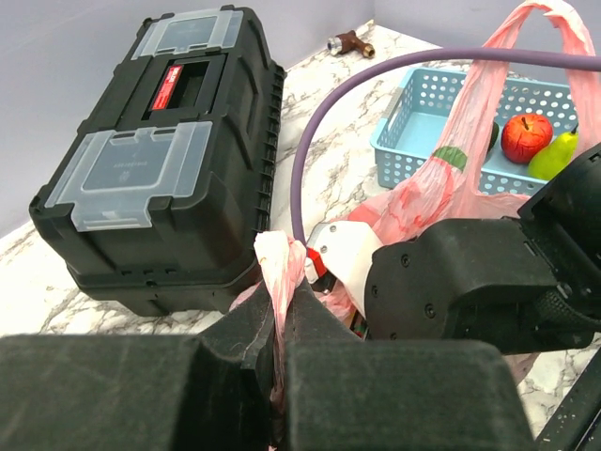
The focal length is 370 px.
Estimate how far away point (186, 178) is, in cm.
32.4
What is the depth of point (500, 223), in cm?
16.6
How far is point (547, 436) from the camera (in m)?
0.351
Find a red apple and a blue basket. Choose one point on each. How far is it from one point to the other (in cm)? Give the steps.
Red apple: pixel (527, 135), depth ≈ 50.7 cm
Blue basket: pixel (409, 127), depth ≈ 63.1 cm
Offset across the image ≈ 13.6 cm
Depth offset = 63.1 - 50.7 = 12.4 cm
Total distance = √(offset across the image² + depth offset²) = √(13.6² + 12.4²) = 18.4 cm
